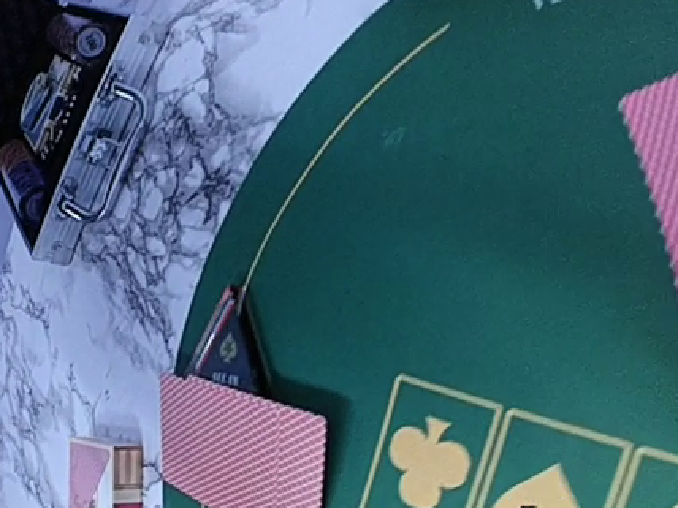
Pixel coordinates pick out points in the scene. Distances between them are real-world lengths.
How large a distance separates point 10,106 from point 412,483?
0.54 meters

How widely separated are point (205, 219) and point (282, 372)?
10.5 cm

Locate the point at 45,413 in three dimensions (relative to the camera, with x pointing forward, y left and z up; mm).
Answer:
(389, 239, -132)

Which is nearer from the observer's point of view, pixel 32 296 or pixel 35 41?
pixel 32 296

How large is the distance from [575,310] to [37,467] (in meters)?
0.43

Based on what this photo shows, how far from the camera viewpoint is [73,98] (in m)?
0.43

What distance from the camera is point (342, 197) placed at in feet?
0.77

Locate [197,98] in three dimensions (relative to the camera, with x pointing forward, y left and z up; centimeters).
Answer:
(32.6, 8.7, 9.8)

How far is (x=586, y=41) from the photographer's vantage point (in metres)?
0.17

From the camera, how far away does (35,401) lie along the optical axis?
408 millimetres

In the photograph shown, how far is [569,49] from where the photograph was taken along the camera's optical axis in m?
0.18

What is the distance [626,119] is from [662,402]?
0.294ft

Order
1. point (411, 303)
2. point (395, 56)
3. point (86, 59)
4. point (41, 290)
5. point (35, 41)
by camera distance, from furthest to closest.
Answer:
point (35, 41)
point (41, 290)
point (86, 59)
point (395, 56)
point (411, 303)

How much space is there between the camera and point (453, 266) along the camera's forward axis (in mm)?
193

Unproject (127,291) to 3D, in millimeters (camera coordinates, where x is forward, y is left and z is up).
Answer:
(334, 136, -24)

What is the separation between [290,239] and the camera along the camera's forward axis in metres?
0.25

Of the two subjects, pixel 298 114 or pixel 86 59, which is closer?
pixel 298 114

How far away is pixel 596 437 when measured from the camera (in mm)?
149

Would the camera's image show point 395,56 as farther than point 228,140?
No

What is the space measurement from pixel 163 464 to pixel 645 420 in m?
0.23

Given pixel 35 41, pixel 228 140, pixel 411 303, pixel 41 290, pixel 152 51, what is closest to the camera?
pixel 411 303

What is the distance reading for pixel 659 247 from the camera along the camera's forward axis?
0.487 feet

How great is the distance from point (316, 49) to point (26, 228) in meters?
0.30
